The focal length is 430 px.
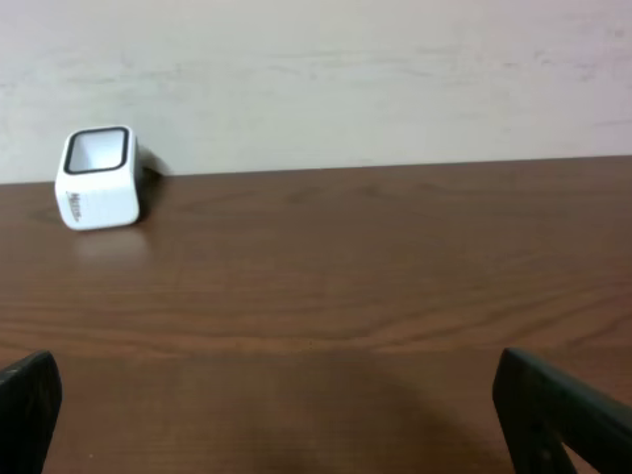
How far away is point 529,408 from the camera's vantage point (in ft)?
0.28

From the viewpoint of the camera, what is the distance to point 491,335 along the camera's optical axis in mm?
331

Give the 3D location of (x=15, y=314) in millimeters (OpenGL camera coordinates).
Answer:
(-262, -67, -346)

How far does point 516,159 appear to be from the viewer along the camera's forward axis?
620 millimetres

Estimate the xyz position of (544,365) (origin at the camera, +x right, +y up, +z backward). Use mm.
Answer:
(43, -24, -85)

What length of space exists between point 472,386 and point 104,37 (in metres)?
0.54

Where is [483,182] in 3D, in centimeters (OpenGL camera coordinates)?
(20.8, 6.9, -55.7)

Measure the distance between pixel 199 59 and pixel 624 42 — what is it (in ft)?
1.71

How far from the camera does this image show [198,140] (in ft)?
1.87

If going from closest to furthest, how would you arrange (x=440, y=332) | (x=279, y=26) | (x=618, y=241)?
(x=440, y=332)
(x=618, y=241)
(x=279, y=26)

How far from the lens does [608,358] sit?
31.3cm

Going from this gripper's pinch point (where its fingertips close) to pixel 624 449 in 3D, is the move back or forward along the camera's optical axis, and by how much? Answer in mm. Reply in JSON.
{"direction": "back", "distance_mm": 30}

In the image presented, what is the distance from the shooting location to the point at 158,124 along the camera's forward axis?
1.823ft

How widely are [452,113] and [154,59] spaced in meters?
0.39

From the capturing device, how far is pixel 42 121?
540 mm

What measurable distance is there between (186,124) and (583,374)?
0.50 metres

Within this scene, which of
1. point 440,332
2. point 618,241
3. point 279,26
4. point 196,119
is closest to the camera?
point 440,332

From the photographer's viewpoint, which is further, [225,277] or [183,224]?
[183,224]

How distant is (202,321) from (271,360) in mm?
72

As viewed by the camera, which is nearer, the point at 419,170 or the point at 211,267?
the point at 211,267

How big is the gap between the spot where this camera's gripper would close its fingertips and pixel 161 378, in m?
0.23

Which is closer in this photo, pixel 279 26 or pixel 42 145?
pixel 279 26

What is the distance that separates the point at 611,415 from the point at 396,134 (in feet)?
1.81

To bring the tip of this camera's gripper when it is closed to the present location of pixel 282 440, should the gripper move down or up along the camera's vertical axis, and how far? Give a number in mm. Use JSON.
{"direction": "down", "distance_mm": 88}

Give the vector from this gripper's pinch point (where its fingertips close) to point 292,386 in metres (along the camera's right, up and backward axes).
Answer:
(-0.006, -0.066, -0.194)

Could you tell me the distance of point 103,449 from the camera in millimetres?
247

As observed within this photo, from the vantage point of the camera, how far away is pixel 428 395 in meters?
0.28
